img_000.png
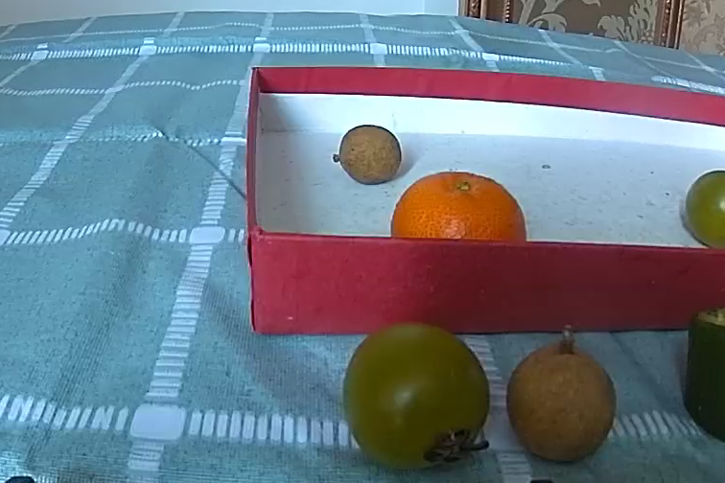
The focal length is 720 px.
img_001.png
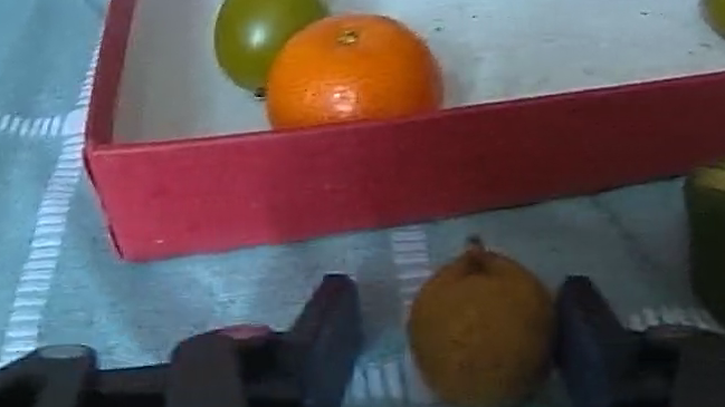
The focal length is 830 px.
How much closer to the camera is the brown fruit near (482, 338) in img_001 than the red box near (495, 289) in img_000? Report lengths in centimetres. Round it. 6 centimeters
